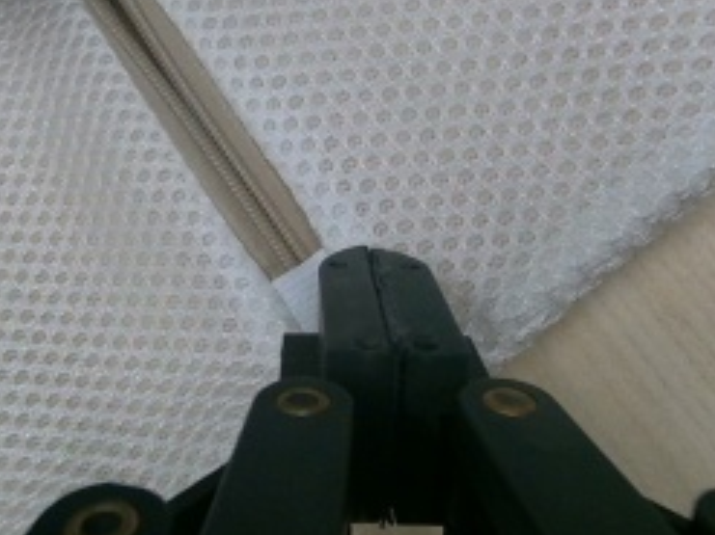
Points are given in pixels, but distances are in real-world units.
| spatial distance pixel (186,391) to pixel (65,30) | 8.2 cm |
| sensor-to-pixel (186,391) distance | 11.5 cm |
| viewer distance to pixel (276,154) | 11.8 cm |
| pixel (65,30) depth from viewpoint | 13.0 cm |
